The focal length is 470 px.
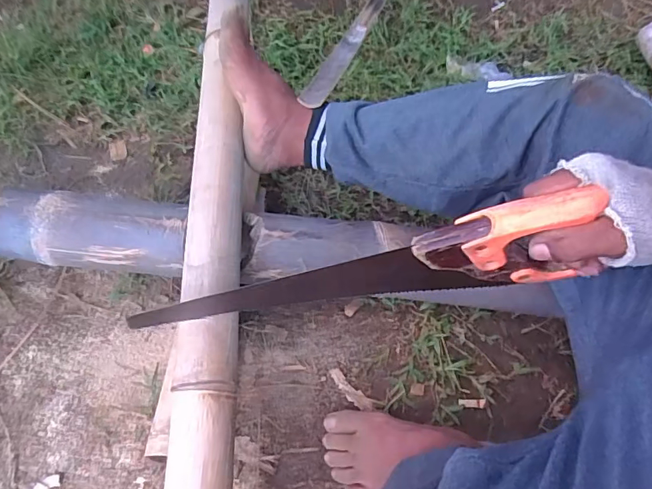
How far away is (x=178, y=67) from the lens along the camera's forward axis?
1073 mm

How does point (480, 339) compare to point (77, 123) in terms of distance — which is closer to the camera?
point (480, 339)

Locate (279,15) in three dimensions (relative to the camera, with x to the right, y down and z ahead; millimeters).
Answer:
(-115, -569, 1158)

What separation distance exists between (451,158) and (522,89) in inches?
4.31

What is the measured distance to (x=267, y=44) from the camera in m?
1.114

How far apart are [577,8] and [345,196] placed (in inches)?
36.38

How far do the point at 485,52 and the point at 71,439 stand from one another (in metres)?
1.137

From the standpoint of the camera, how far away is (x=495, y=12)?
1.235 meters

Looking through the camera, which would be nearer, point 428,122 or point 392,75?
point 428,122

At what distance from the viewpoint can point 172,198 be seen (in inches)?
32.26

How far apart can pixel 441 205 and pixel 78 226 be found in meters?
0.455

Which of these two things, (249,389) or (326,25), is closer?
(249,389)

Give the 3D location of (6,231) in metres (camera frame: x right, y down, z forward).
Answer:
(-0.396, -0.016, 0.577)

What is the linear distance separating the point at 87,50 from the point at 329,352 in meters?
0.942

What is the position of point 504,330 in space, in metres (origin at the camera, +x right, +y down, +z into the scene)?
(0.253, 0.122, 0.661)

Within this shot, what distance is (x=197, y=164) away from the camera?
23.11 inches

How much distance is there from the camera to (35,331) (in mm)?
686

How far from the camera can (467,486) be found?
0.265m

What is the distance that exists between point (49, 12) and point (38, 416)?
3.616 ft

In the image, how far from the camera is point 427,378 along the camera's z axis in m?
0.617

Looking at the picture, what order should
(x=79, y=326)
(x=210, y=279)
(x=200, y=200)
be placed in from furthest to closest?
(x=79, y=326) → (x=200, y=200) → (x=210, y=279)

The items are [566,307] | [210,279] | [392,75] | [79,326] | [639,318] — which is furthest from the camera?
[392,75]

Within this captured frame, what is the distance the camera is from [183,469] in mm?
420
